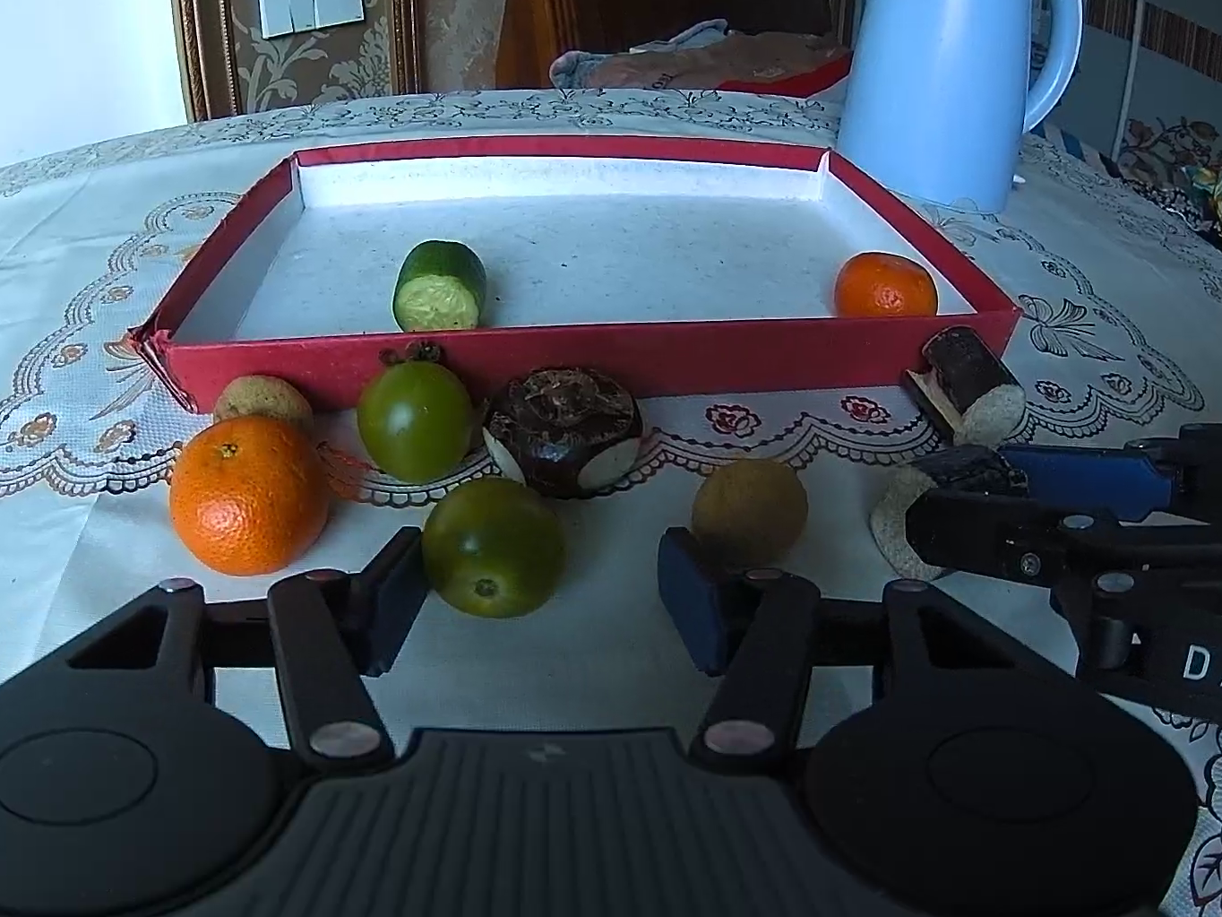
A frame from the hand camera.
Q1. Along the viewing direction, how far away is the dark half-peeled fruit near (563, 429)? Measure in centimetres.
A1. About 18.1 centimetres

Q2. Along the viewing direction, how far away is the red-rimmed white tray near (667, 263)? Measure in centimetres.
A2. About 30.2 centimetres

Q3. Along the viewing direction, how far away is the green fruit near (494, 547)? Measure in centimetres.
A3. About 14.1 centimetres

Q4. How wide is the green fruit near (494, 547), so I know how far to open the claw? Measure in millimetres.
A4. About 32 millimetres

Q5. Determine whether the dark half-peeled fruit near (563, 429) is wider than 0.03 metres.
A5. Yes

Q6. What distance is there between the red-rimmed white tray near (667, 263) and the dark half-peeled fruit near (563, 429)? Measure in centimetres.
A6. About 14.8 centimetres

